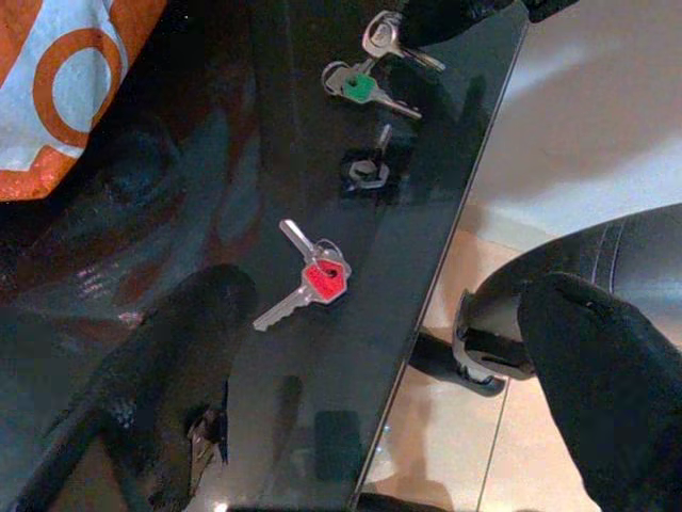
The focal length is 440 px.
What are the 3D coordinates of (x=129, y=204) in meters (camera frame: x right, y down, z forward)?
(-0.121, -0.030, 0.243)

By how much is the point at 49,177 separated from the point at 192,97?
0.101 metres

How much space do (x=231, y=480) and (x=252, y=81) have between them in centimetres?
22.8

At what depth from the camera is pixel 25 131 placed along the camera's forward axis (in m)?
0.193

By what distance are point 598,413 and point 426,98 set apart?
0.794 feet

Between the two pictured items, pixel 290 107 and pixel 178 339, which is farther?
pixel 290 107

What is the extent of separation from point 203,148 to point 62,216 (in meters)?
0.085

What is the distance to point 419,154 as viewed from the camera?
0.878 ft

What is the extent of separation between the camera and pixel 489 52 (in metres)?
0.296

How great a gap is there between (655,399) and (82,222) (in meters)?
0.261

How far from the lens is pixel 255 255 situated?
23.7 cm

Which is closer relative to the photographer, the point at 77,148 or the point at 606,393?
the point at 606,393

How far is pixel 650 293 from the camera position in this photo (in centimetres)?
30.0

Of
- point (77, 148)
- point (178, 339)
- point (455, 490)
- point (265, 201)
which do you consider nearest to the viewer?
point (178, 339)

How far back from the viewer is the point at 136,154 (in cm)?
25.4

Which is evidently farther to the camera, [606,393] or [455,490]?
[455,490]

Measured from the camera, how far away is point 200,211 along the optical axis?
24.4 cm

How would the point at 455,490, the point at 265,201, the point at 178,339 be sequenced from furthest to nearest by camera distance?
the point at 455,490 > the point at 265,201 > the point at 178,339

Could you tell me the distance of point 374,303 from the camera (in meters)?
0.235

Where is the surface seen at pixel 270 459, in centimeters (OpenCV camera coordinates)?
(-3.5, 9.6, 20.5)

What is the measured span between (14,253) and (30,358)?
0.191 feet

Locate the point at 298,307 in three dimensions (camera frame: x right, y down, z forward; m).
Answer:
(-0.024, 0.027, 0.231)

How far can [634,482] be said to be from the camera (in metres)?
0.066
